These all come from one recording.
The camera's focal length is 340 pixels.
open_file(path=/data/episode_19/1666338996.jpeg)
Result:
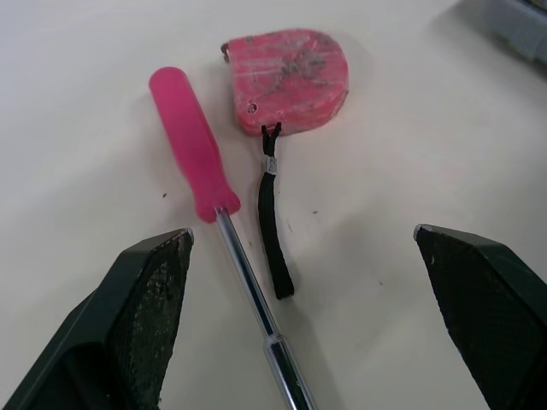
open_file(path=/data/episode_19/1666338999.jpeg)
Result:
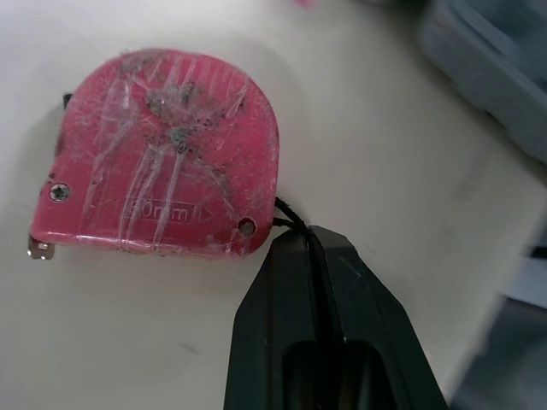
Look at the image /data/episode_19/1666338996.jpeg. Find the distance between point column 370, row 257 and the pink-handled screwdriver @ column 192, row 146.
They're about 8.8 centimetres apart.
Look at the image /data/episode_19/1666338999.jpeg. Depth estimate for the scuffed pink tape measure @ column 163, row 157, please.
That's 8.1 centimetres.
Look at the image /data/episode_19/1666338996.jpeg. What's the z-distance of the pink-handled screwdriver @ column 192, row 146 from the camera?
Looks like 14.7 centimetres.
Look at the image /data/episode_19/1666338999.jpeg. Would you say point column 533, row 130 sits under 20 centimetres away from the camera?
yes
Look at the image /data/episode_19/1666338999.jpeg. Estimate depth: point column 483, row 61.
It's about 10.2 centimetres away.
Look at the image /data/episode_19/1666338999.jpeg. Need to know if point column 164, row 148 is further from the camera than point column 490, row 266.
no
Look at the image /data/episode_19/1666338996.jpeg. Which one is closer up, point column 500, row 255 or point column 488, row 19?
Looks like point column 500, row 255.
